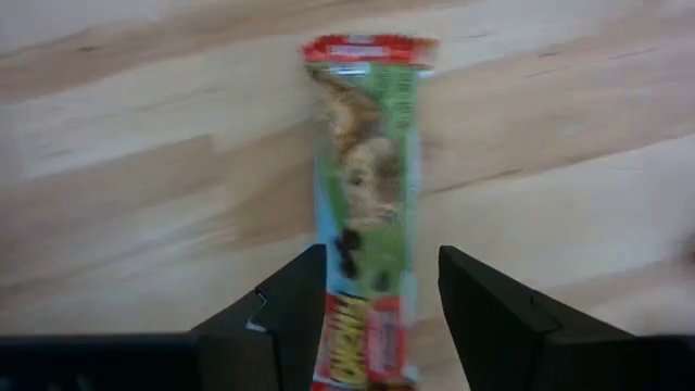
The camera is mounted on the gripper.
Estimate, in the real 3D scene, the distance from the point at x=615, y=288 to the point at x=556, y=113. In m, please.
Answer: Approx. 0.071 meters.
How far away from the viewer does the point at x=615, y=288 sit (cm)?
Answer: Approx. 13.3 centimeters.
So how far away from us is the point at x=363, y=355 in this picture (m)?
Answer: Approx. 0.119 meters.
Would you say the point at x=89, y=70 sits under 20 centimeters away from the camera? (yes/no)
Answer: Yes.
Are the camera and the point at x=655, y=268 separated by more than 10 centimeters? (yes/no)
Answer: Yes.
